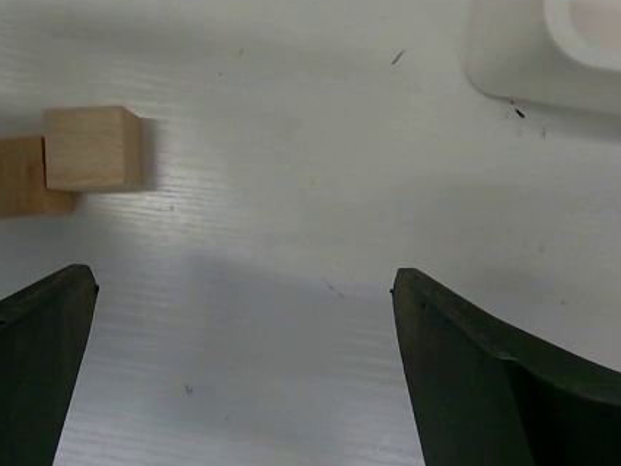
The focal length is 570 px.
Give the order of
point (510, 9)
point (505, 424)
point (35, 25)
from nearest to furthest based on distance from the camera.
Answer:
point (505, 424), point (510, 9), point (35, 25)

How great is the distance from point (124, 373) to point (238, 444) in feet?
0.180

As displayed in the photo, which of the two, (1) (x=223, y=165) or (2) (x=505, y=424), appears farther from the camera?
(1) (x=223, y=165)

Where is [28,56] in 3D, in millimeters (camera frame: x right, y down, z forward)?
(-117, -74, 226)

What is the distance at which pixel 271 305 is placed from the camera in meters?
0.235

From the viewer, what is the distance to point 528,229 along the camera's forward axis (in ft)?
0.786

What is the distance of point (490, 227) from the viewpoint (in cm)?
23.9

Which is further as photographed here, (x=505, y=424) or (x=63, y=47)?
(x=63, y=47)

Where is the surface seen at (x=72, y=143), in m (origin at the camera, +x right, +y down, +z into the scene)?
(-0.086, -0.032, 0.200)

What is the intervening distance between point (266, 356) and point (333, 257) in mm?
49

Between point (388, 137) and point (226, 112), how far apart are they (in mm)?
67

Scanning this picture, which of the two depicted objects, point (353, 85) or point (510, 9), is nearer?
point (510, 9)

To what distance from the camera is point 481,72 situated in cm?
21.9

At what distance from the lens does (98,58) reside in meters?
0.227

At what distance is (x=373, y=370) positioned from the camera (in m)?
0.238

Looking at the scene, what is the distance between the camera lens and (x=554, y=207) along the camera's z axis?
0.240 m

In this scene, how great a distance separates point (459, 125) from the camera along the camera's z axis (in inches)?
9.33

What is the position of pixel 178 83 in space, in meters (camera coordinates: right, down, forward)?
(-0.054, -0.062, 0.230)

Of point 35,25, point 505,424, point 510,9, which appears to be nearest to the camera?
point 505,424

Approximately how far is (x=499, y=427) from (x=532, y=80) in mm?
137

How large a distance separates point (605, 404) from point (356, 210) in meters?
0.173

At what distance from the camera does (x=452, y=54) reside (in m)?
0.236

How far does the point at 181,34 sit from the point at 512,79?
0.424ft
